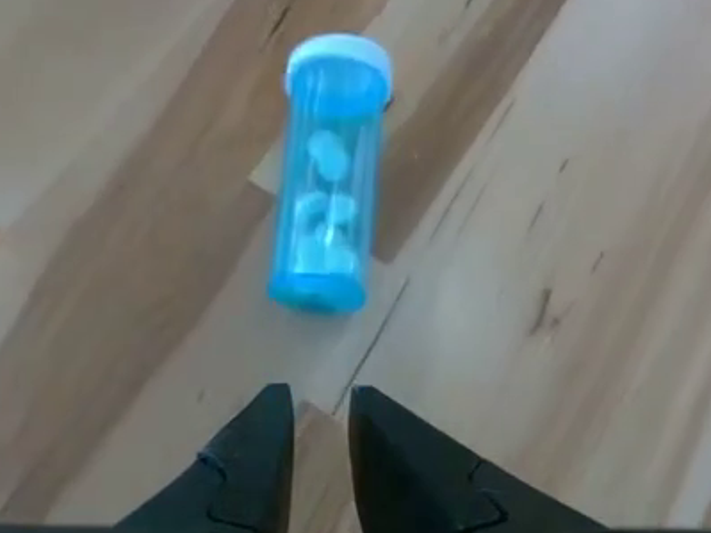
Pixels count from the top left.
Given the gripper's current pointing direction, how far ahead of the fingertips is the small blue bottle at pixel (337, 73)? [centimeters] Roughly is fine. 6
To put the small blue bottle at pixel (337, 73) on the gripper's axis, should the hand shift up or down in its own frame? up
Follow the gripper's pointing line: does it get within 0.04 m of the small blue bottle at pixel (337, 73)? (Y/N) N
